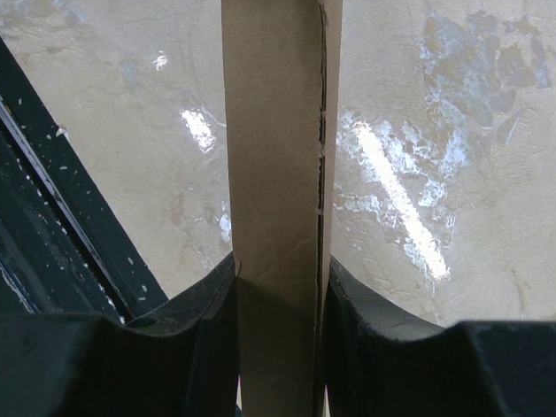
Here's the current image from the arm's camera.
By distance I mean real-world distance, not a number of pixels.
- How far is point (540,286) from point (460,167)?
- ~10.4 cm
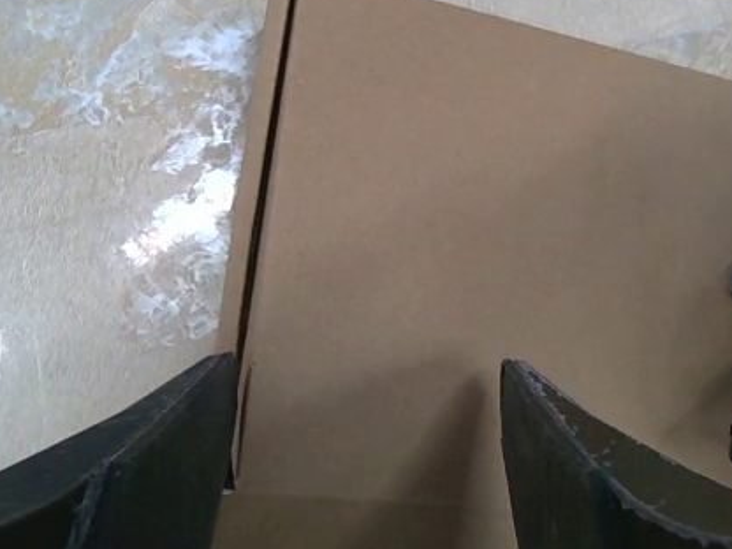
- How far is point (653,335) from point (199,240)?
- ~12.7 cm
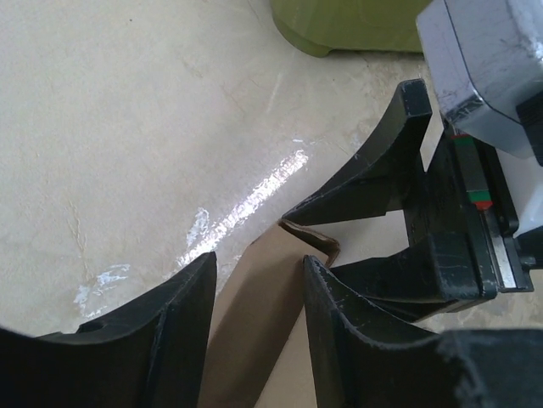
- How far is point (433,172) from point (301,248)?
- ~6.8 cm
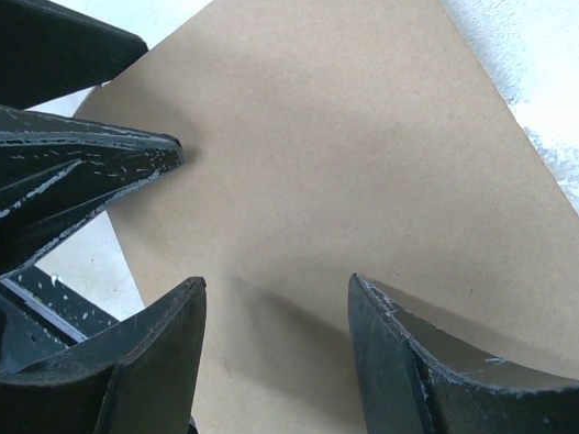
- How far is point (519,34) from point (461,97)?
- ~4.5 cm
